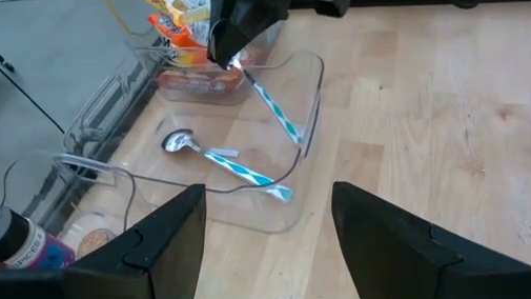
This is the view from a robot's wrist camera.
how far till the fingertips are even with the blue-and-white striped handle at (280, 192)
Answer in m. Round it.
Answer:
0.23
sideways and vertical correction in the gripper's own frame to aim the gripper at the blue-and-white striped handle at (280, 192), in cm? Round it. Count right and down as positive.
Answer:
4, 13
